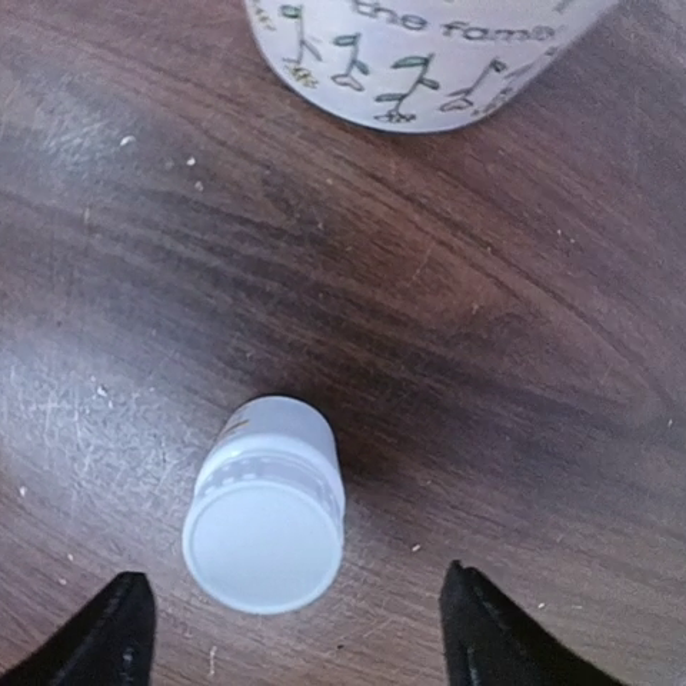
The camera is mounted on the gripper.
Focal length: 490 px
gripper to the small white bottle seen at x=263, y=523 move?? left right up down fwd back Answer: 0.2 inches left / 1.0 inches up / 0.1 inches back.
